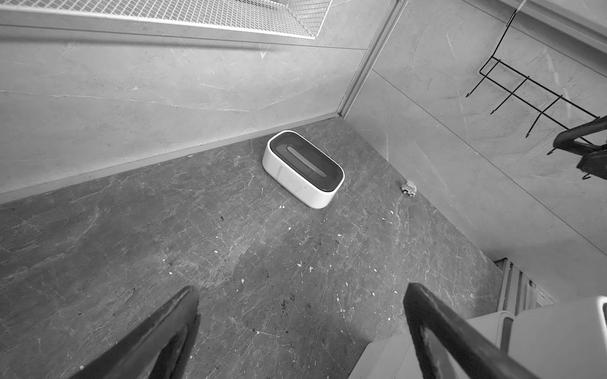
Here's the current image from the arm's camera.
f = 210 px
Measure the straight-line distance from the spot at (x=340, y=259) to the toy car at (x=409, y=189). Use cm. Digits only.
36.1
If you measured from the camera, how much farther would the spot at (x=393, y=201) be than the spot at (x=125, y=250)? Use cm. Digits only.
30.6
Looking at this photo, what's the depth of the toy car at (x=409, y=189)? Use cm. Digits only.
67.5
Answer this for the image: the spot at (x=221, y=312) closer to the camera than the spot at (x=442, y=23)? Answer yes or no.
yes
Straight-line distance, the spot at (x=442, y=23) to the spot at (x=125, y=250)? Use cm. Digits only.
88.6
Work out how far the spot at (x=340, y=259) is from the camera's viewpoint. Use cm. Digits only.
46.2
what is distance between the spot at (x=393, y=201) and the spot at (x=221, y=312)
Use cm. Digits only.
52.5
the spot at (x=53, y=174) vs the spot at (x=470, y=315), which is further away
spot at (x=470, y=315)
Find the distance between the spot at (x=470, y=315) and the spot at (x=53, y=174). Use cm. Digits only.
87.9
